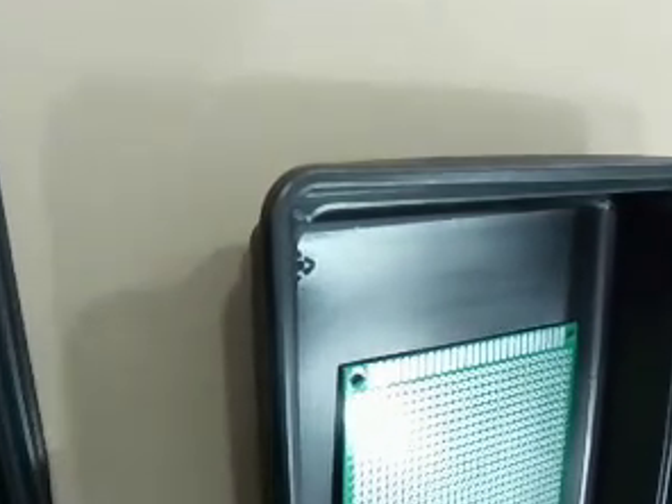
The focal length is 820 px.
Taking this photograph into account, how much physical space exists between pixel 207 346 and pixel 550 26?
0.12 m

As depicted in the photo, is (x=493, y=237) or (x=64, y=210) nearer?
(x=64, y=210)

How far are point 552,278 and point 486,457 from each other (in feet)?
0.15

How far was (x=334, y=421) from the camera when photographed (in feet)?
0.55

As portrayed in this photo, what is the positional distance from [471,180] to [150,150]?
0.199 feet

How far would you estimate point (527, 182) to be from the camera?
157mm

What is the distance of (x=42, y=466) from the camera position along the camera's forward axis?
12.2 cm

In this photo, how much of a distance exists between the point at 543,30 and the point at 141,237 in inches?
4.71

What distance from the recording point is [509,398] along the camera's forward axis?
19.0 cm

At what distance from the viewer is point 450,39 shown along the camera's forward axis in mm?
190

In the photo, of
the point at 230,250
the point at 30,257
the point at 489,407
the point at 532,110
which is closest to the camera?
the point at 30,257

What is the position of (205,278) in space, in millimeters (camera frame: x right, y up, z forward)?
(-26, -5, 164)

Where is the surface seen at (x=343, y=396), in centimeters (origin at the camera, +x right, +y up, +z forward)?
(0.2, -2.9, 16.5)

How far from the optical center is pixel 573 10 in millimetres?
213

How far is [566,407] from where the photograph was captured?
0.20 m

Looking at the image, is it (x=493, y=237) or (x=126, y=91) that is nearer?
(x=126, y=91)

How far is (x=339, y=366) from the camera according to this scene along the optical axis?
0.17m

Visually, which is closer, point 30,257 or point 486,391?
point 30,257

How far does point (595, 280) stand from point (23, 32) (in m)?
0.14

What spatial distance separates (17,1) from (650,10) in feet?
0.60

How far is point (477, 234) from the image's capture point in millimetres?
177

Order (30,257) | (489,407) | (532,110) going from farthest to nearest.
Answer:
(532,110) → (489,407) → (30,257)

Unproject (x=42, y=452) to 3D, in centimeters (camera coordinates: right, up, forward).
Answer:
(-4.7, -3.2, 12.2)
